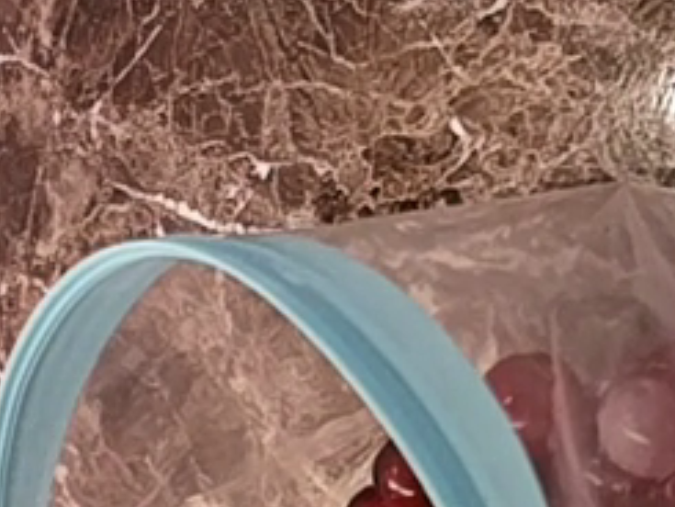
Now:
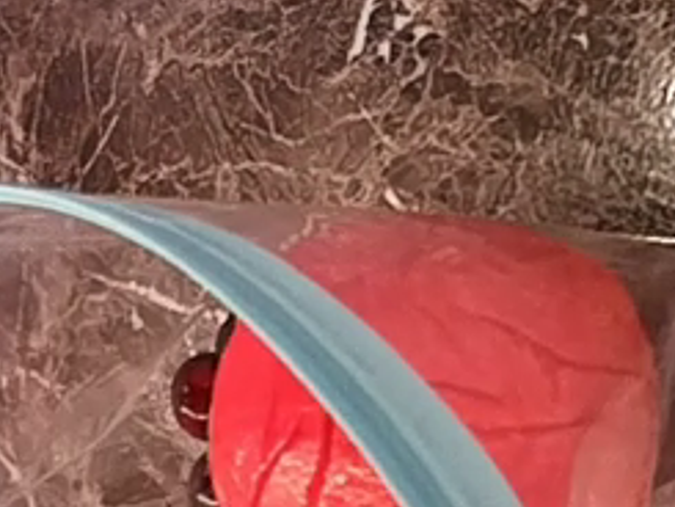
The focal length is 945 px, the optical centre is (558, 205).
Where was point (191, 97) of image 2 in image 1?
[245, 13]
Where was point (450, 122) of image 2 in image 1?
[527, 58]
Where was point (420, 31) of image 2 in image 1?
out of view
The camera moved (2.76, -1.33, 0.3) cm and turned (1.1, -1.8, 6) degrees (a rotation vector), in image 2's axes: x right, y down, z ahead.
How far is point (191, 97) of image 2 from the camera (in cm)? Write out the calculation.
Same point in image 1: (245, 13)
Lens distortion: too large to triangulate
Depth by eye ≈ 36.2 cm
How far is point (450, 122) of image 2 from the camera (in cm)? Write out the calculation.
Same point in image 1: (527, 58)
Lens distortion: small
With the camera's turn undone = (527, 58) rotated by (-1.1, 1.8, -6) degrees = (542, 79)
Disparity in x = 542 - 450 = 92 px
Pixels from centre = 542 - 558 = -16 px
Depth = (focal length · move right - pixels from centre · move ahead) / disparity = (945 · 2.76 - (-16) · 0.3) / 92 = (2608.2 - (-4.8)) / 92 = 2613 / 92 = 28.4 cm
